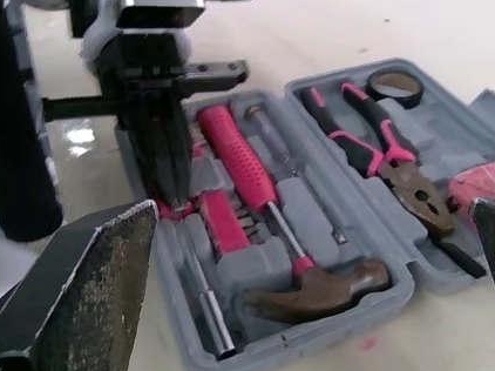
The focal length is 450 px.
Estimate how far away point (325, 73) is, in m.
0.369
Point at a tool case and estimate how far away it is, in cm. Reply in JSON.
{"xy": [344, 216], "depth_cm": 27.1}
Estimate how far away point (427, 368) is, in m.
0.226
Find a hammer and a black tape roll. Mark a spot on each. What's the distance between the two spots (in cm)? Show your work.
Hammer: pixel (325, 295), depth: about 23.1 cm
Black tape roll: pixel (388, 83), depth: about 37.2 cm
Difference across the image: about 15.7 cm
Depth difference = 37.2 - 23.1 = 14.1 cm
Total distance = sqrt(difference across the image^2 + depth difference^2) = sqrt(15.7^2 + 14.1^2) = 21.1 cm
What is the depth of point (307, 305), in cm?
22.7
